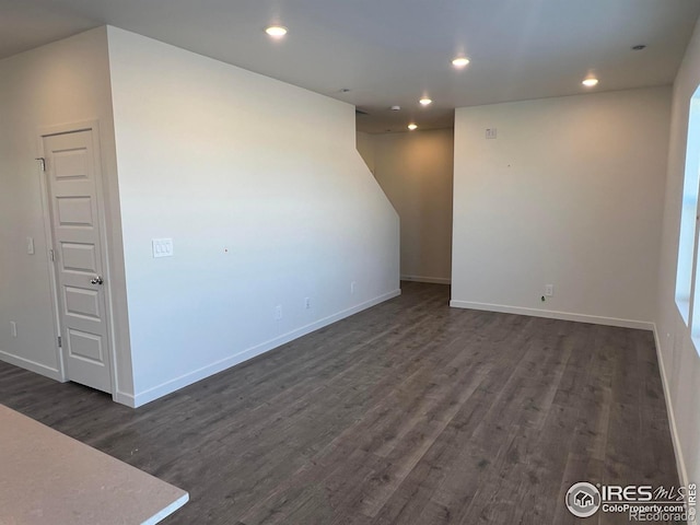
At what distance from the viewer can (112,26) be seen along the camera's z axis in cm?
304

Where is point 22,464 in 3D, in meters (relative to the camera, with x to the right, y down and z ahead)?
(-0.81, 0.50, 1.11)

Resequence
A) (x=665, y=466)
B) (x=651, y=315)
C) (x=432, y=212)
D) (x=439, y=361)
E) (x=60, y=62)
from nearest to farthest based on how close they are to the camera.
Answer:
(x=665, y=466) < (x=60, y=62) < (x=439, y=361) < (x=651, y=315) < (x=432, y=212)

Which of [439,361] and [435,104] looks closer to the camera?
[439,361]

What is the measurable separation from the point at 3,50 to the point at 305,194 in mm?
2832

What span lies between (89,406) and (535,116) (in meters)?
5.58

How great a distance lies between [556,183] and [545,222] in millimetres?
496

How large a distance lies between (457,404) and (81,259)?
3.11 m

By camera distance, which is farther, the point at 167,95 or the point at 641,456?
the point at 167,95

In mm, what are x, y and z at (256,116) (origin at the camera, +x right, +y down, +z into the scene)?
(-899, -1403, 4285)

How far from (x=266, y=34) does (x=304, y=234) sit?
2.24m

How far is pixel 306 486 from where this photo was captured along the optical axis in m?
2.41

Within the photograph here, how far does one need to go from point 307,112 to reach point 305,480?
3.86m

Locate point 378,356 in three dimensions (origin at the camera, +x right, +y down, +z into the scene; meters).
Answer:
(0.29, 0.92, 4.41)

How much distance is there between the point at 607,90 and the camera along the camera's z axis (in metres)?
5.04

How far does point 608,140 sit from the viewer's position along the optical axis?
5152 millimetres

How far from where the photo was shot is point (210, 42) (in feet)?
11.0

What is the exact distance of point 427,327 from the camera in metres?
5.35

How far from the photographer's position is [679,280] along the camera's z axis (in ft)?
10.3

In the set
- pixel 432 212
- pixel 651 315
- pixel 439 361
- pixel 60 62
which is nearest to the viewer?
pixel 60 62

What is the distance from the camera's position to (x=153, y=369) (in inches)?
136

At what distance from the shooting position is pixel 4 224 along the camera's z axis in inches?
160

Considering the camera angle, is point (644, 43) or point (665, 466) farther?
point (644, 43)
